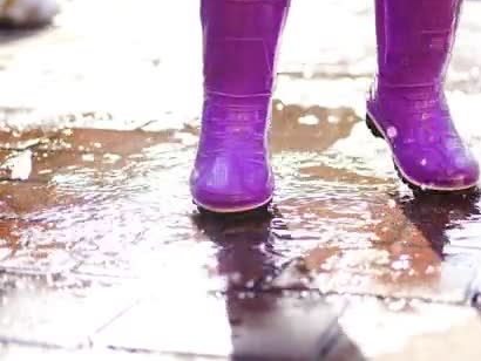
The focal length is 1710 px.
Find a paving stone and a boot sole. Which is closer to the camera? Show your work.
Paving stone: at (383, 272), depth ≈ 143.5 cm
Boot sole: at (405, 177), depth ≈ 167.1 cm
Compare the depths: 143.5 < 167.1
Closer to the camera: paving stone
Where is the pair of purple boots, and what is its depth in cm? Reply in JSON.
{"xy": [387, 103], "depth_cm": 171.5}
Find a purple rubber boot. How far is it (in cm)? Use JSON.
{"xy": [237, 96], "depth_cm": 161.0}
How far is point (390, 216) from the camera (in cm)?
157.6
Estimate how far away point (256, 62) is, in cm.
159.6
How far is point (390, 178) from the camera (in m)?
1.700
